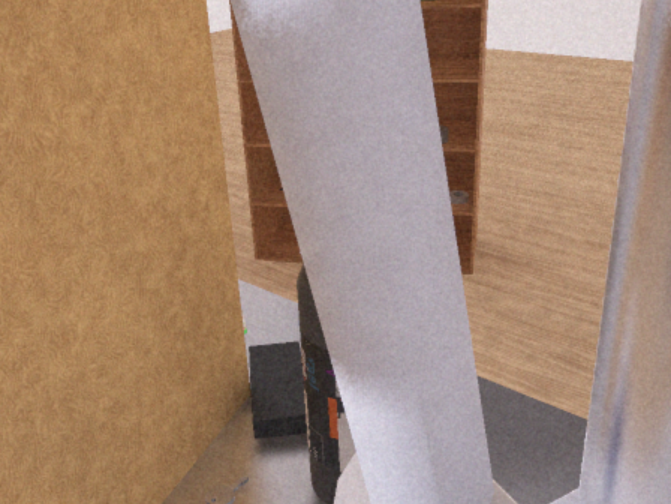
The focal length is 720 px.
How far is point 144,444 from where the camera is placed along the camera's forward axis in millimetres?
547

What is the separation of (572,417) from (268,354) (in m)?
0.291

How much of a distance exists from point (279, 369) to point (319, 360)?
0.649ft

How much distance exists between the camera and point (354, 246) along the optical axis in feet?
0.955

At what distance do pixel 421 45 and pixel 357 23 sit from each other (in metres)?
0.036

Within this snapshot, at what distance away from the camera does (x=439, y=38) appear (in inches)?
85.48

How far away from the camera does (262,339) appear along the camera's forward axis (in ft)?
2.598

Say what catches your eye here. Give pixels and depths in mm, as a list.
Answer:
- box (277,390): 674 mm
- key (223,494): 585 mm

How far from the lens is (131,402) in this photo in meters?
0.524

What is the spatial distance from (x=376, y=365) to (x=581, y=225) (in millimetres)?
2288

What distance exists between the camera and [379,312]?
0.308m

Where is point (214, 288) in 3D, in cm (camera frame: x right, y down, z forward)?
(-10.3, 3.1, 61.4)

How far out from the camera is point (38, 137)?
404mm

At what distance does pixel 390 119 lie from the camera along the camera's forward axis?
26.6 cm

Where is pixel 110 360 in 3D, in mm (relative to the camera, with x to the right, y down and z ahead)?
(-156, 75, 494)
